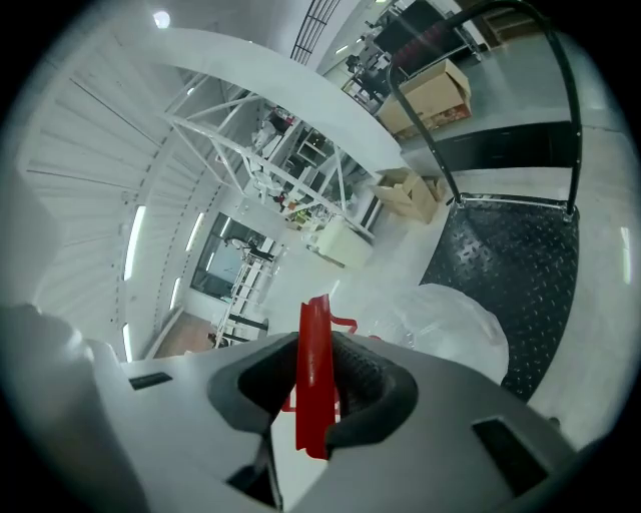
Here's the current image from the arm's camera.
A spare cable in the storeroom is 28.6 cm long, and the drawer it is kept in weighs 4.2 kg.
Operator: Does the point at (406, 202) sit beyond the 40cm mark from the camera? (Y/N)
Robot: Y
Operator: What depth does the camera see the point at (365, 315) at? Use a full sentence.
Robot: In this image, the depth of the point at (365, 315) is roughly 101.5cm.
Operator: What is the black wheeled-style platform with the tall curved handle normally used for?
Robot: Moving heavy loads
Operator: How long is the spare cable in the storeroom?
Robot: The spare cable is 28.6 cm long.
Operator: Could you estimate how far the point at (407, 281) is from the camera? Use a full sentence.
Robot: The picture puts the point at (407, 281) at a depth of 85.0cm.
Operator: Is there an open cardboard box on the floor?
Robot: Yes, there is
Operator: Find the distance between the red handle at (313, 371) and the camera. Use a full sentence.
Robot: In camera coordinates, the red handle at (313, 371) has a depth of 7.9cm.
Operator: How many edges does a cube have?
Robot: Twelve edges
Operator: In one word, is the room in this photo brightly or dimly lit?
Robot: Brightly
